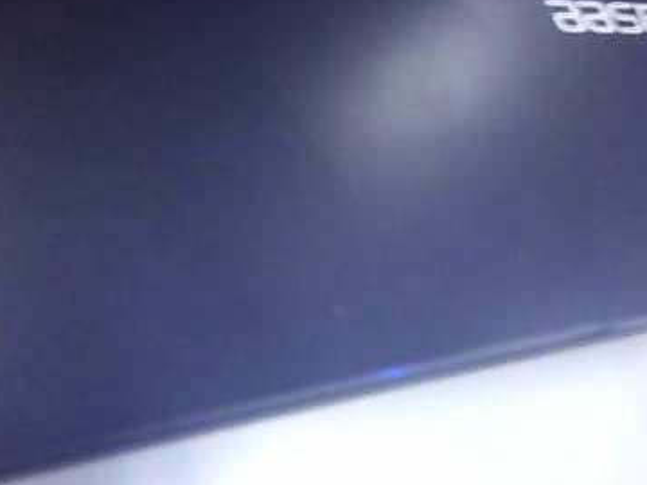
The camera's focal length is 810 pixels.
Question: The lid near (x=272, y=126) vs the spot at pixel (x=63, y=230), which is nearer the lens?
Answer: The spot at pixel (x=63, y=230)

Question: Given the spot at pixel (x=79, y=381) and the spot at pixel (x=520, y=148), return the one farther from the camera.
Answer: The spot at pixel (x=520, y=148)

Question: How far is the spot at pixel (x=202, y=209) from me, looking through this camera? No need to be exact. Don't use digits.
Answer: Fourteen centimetres

